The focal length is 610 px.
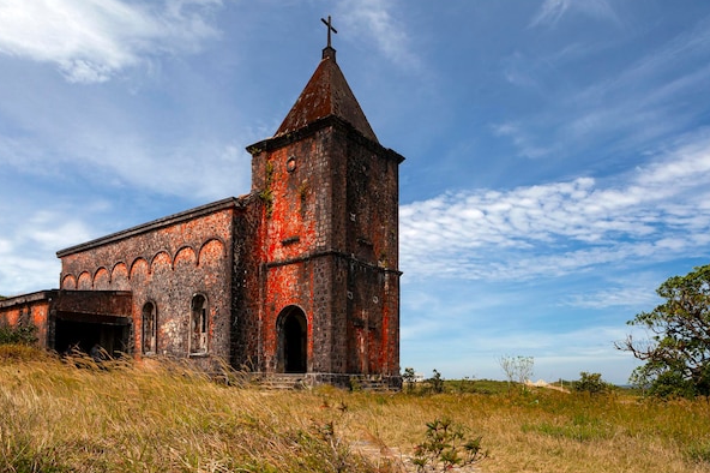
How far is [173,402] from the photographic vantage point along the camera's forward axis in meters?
6.39

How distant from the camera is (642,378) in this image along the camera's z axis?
15.1 m

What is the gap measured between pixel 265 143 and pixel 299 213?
295cm

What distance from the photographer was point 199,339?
65.2 feet

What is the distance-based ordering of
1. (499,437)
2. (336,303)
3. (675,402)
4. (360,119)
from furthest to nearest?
(360,119) > (336,303) > (675,402) > (499,437)

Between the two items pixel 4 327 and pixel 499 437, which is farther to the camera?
pixel 4 327

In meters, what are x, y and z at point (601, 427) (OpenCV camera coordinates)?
(3.73, 2.90, 9.29)

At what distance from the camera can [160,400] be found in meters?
6.56

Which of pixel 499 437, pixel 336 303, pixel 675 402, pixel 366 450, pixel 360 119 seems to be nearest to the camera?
pixel 366 450

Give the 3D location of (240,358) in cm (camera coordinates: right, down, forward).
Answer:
(-340, 361, 1823)

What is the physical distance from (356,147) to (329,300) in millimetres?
5229

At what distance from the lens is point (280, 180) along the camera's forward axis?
1955 cm

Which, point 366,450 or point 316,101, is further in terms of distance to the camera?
point 316,101

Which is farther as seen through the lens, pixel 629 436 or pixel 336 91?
pixel 336 91

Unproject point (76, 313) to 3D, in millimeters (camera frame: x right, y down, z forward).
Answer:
(-9481, 2628, 20893)

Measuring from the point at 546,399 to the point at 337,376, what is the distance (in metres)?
6.34

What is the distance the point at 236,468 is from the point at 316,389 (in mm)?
11074

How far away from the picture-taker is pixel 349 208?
61.4 ft

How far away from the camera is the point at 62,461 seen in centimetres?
520

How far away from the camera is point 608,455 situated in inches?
293

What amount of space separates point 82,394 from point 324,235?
35.5 ft

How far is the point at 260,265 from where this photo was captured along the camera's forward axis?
63.1 ft

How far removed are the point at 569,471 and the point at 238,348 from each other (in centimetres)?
1308
